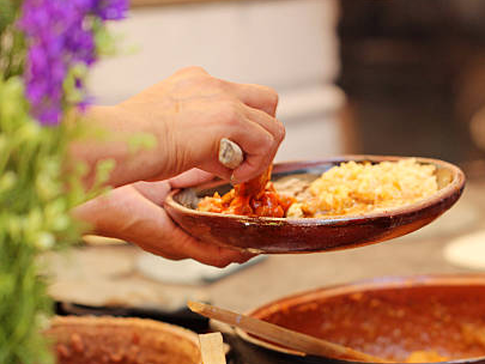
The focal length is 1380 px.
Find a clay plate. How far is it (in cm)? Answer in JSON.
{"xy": [313, 228], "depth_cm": 102.4}
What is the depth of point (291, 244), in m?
1.041
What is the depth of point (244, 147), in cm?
103.3
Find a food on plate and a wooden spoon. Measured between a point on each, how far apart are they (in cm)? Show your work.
Food on plate: pixel (332, 192), depth ~ 110.3 cm
Wooden spoon: pixel (280, 335), depth ~ 110.3 cm
Offset in the image plane ~ 12.2 cm
Depth offset = 110.3 - 110.3 = 0.0 cm
Straight-line distance = sqrt(offset in the image plane**2 + depth offset**2) = sqrt(12.2**2 + 0.0**2) = 12.2 cm
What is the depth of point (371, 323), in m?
1.278
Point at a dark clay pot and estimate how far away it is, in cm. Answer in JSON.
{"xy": [430, 328], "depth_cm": 128.2}
